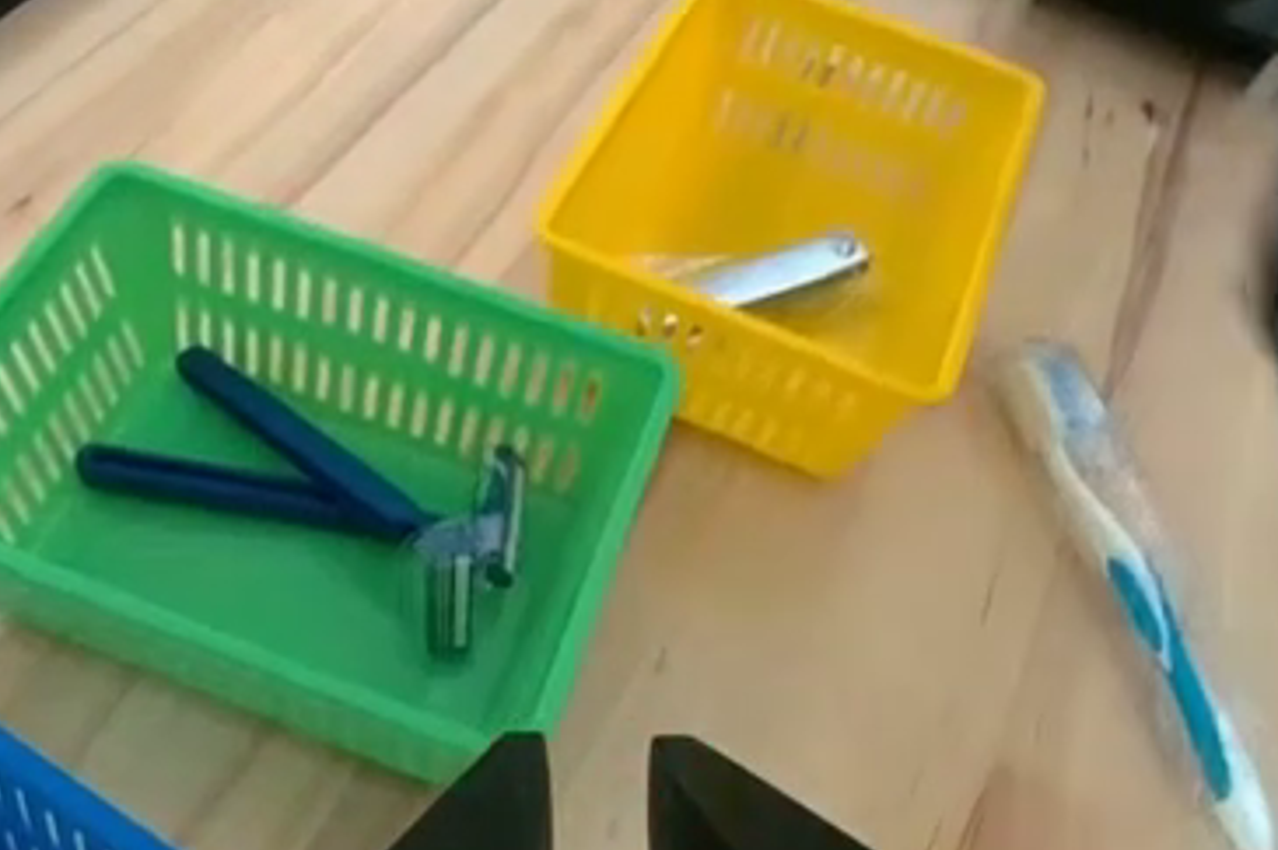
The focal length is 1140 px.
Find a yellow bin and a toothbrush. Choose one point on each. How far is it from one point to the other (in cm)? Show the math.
Yellow bin: pixel (807, 120), depth ≈ 38.2 cm
Toothbrush: pixel (1055, 407), depth ≈ 35.0 cm
Offset in the image plane ≈ 12.3 cm
Depth offset = 38.2 - 35.0 = 3.2 cm
Distance = √(offset in the image plane² + depth offset²) = √(12.3² + 3.2²) = 12.7 cm
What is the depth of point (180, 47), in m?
0.391
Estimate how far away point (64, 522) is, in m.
0.286
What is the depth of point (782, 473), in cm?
32.9
